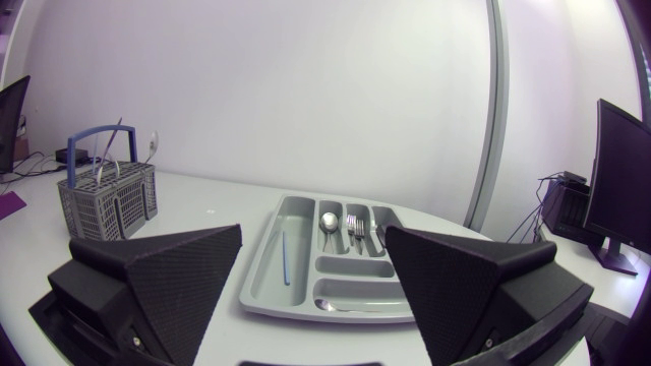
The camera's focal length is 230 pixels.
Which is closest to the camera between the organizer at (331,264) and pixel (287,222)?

The organizer at (331,264).

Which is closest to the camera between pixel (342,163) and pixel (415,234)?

Pixel (415,234).

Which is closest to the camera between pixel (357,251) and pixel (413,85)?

Pixel (357,251).

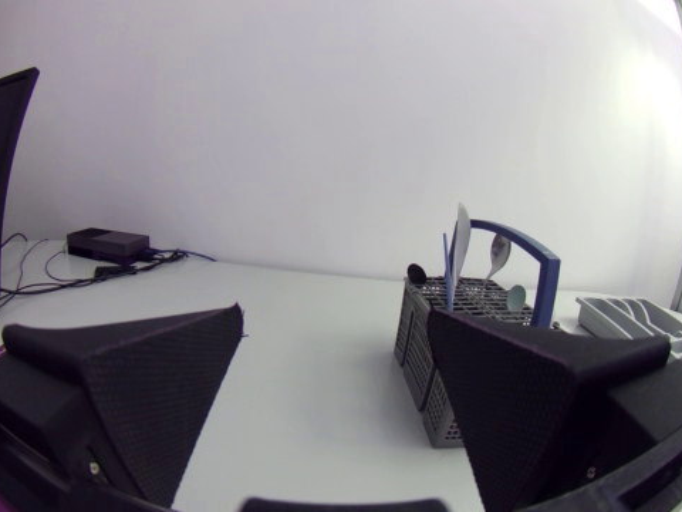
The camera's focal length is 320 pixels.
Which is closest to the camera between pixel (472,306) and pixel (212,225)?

Pixel (472,306).

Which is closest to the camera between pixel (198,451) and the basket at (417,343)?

Pixel (198,451).

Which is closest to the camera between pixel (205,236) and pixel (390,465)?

Pixel (390,465).

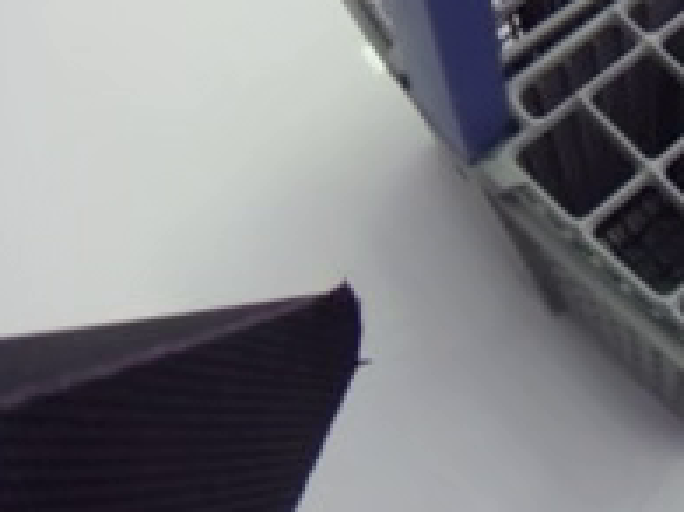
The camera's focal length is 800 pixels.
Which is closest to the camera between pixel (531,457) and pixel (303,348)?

Pixel (303,348).

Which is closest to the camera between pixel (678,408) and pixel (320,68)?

Pixel (678,408).

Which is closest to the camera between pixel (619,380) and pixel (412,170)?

Pixel (619,380).

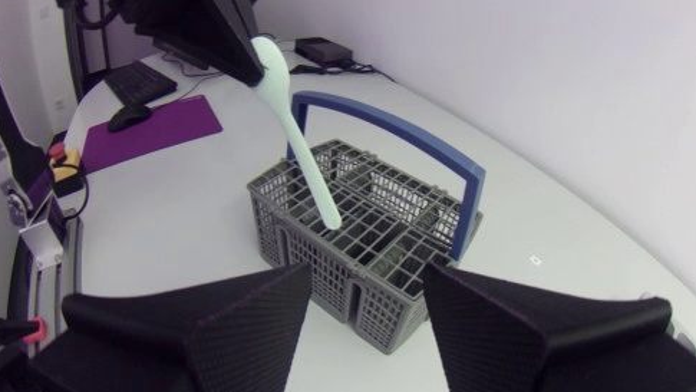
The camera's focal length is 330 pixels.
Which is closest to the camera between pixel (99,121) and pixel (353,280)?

Pixel (353,280).

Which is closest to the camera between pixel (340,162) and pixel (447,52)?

Pixel (340,162).

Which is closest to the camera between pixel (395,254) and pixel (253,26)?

Pixel (253,26).

